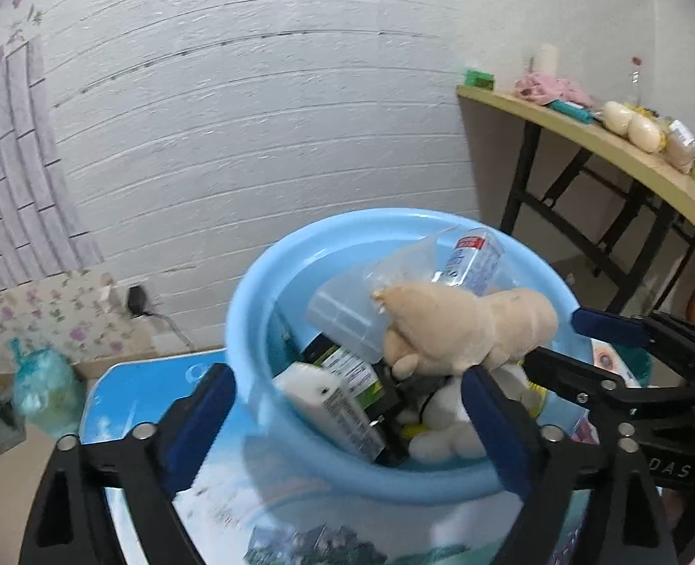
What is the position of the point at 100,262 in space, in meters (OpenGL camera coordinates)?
(-0.613, 0.049, -0.582)

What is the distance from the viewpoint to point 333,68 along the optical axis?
493 mm

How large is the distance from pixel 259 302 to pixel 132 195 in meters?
0.539

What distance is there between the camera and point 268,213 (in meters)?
0.662

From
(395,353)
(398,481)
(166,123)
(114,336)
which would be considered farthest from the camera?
(114,336)

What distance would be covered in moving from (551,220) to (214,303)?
0.873 m

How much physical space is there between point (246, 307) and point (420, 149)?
24.17 inches

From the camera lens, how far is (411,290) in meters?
0.140

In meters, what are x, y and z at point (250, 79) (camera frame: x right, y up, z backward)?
(-0.180, 0.378, -0.463)

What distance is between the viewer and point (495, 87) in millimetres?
582

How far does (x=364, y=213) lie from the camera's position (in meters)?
0.290

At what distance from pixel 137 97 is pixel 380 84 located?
1.596 ft

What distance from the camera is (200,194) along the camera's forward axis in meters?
0.581

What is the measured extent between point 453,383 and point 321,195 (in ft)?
1.863

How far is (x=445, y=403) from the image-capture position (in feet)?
0.594

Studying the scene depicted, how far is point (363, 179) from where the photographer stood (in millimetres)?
675

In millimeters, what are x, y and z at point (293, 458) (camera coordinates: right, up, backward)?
(-25, -80, -123)

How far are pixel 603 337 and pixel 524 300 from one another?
0.066 m

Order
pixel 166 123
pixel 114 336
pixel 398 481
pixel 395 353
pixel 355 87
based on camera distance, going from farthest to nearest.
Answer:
pixel 114 336, pixel 355 87, pixel 166 123, pixel 395 353, pixel 398 481

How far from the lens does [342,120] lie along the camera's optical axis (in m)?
0.572

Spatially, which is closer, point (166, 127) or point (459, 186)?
point (166, 127)

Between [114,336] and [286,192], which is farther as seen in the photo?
[114,336]

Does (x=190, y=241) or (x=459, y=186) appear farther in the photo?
(x=459, y=186)
